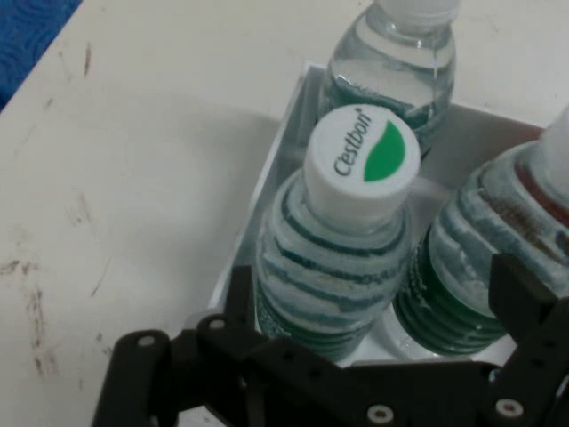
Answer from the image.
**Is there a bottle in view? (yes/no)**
Yes.

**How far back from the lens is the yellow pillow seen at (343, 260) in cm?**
I don't see the yellow pillow anywhere in the frame.

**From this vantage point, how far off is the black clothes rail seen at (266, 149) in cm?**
There isn't a black clothes rail in this view.

